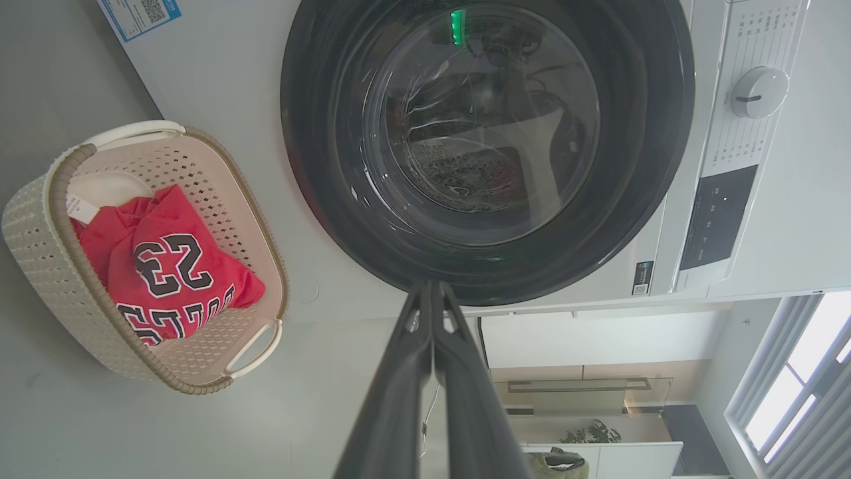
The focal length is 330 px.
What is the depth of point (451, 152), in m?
0.470
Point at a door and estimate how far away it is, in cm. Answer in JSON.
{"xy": [489, 147], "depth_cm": 45.7}
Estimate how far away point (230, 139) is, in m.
0.423
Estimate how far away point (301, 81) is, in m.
0.357
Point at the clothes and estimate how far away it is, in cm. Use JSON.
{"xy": [173, 273], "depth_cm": 36.5}
